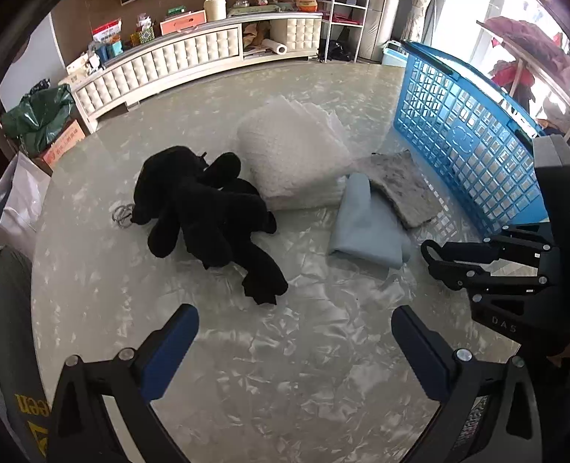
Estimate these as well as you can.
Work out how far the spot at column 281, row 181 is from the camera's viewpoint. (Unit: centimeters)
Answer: 17.5
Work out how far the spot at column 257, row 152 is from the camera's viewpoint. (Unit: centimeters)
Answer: 19.6
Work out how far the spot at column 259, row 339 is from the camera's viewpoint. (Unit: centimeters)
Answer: 14.9
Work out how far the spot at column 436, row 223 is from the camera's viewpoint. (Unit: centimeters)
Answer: 19.8
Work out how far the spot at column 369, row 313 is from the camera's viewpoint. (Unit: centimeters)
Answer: 15.7
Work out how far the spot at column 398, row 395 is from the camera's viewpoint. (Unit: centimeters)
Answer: 12.4
